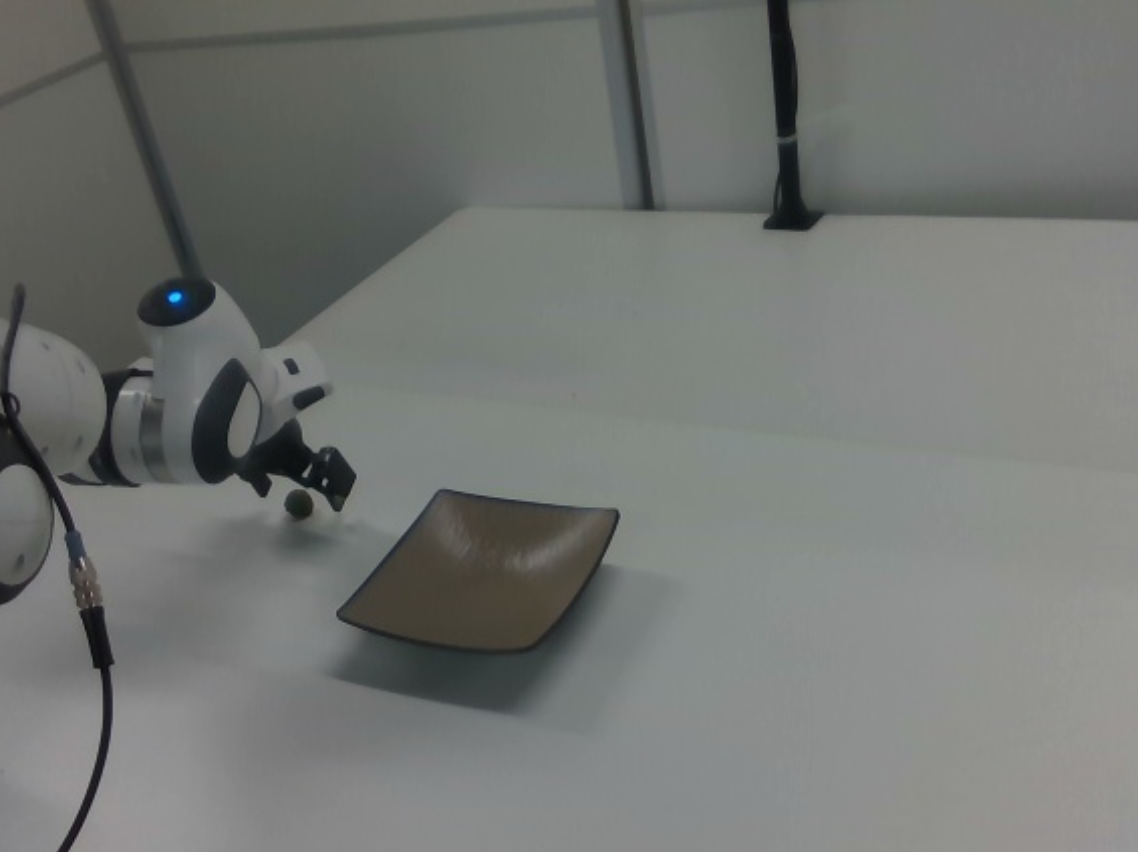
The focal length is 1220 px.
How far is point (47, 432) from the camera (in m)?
0.805
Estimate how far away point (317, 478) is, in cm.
129.1
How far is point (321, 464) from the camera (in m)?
1.250
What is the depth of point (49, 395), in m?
0.799
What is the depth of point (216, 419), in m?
1.047
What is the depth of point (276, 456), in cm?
122.8
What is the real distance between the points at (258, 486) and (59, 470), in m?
0.506
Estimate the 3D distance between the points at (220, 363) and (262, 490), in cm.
31.0
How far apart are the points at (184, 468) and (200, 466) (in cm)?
1.4
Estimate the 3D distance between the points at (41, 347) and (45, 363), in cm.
1.4
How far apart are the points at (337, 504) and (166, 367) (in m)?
0.324
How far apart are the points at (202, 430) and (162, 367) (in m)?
0.066
